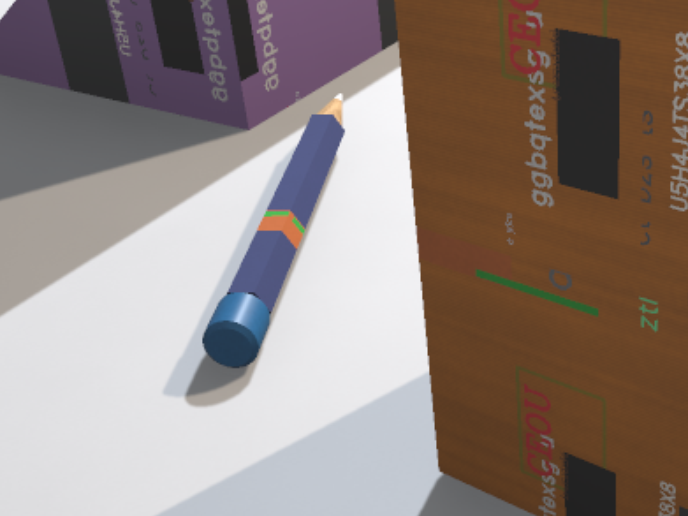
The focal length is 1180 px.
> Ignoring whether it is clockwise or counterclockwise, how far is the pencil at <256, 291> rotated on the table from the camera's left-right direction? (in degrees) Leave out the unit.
80
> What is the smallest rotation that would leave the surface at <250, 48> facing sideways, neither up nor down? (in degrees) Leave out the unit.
0
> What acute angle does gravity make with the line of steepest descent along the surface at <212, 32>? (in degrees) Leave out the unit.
0
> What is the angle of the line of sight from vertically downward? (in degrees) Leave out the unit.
60
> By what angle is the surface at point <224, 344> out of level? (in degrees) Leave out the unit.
90
